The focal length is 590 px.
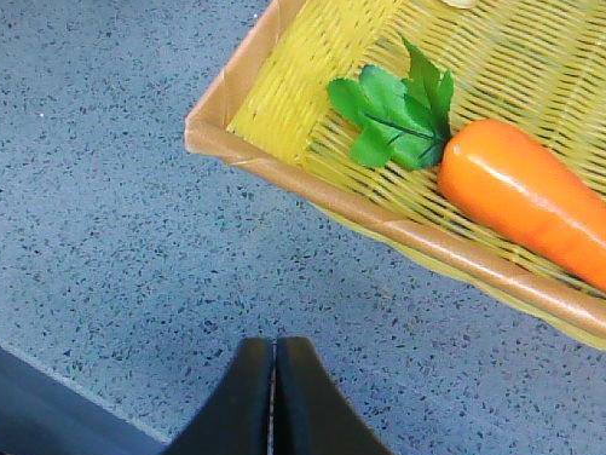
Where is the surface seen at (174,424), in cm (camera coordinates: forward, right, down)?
(24.3, -5.3, 8.1)

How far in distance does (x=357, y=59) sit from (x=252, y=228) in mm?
104

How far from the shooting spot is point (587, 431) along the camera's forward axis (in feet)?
0.833

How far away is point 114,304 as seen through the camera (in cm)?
26.3

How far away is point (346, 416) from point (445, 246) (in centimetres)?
12.7

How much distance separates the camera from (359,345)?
262 millimetres

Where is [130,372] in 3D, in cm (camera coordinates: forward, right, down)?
(25.1, -7.4, 6.2)

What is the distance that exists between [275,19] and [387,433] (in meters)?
0.174

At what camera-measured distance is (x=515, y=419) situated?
253 millimetres

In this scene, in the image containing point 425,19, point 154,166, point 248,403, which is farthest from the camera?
point 425,19

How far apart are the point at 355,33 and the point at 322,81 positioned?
0.037 meters

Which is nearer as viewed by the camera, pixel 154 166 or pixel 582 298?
pixel 582 298

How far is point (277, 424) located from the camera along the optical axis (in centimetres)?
9.4

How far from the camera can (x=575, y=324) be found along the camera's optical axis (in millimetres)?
200

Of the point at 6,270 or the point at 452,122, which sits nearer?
the point at 6,270

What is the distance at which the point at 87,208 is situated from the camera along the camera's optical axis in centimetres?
28.1

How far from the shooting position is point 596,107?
0.322 m

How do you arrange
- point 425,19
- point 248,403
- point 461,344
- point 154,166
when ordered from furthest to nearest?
1. point 425,19
2. point 154,166
3. point 461,344
4. point 248,403

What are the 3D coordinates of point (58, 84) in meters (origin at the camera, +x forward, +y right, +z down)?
(0.309, -0.128, -0.075)

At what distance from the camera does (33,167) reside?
289 mm

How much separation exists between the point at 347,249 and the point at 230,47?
132 mm

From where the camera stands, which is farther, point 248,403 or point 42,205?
point 42,205

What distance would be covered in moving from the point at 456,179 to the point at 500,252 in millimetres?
41
